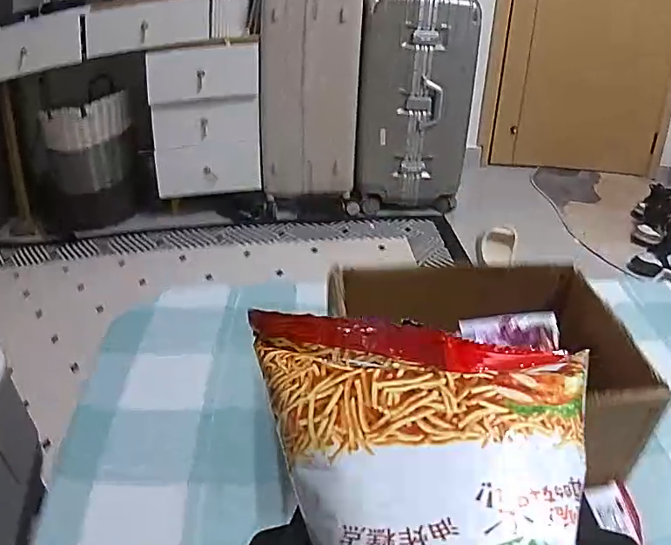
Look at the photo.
more distant of pixel (206, 330) / pixel (486, 140): pixel (486, 140)
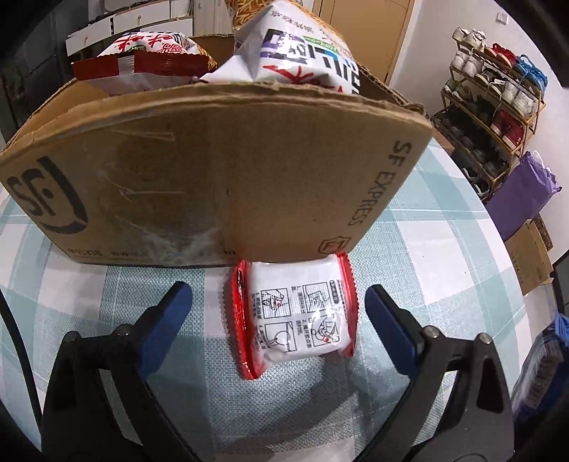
more distant of pixel (407, 201) / pixel (190, 364): pixel (407, 201)
